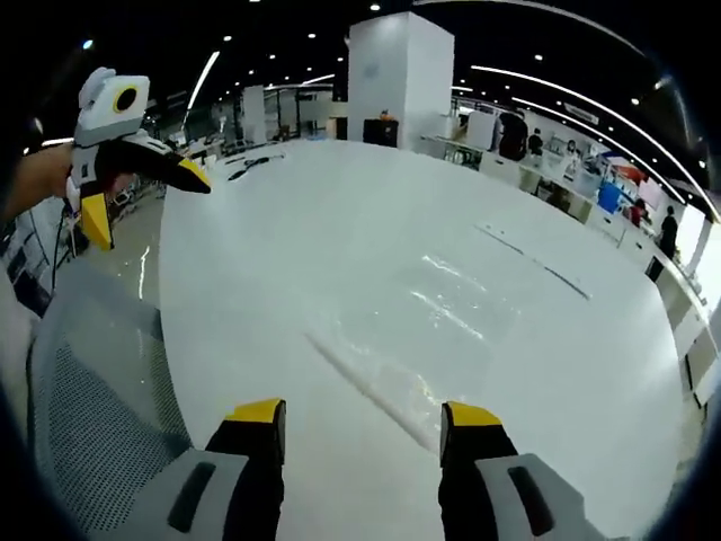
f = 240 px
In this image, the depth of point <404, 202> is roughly 520 millimeters.
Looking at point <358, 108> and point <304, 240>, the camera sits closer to point <304, 240>.
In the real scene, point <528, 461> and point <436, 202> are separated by 576 millimeters, point to point.
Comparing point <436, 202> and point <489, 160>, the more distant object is point <489, 160>.
